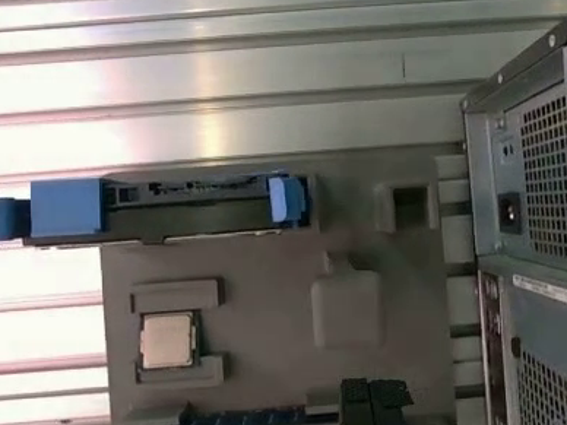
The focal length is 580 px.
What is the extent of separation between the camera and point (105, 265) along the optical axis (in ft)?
1.25

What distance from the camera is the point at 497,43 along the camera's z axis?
370mm

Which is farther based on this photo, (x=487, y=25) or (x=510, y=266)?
(x=487, y=25)

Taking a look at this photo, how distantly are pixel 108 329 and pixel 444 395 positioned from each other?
8.55 inches

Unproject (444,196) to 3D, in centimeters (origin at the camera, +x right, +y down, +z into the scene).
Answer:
(10.6, -1.0, 37.3)

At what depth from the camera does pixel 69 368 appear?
391 millimetres

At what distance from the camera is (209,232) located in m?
0.23

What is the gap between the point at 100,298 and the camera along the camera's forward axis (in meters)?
0.39

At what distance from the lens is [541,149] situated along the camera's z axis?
0.911 feet

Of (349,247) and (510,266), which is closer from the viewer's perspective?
(510,266)

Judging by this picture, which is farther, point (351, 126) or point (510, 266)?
point (351, 126)

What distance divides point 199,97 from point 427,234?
173 mm

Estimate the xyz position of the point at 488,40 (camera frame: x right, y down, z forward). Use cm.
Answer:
(13.7, -11.5, 37.1)

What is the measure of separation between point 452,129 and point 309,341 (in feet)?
0.54

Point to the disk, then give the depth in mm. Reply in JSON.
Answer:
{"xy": [189, 193], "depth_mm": 227}

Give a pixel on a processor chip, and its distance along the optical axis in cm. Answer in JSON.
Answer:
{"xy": [165, 342], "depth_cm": 36.7}

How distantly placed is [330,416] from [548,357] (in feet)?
0.47

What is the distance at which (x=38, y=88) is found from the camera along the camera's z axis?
0.39 m

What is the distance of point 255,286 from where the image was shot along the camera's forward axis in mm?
373
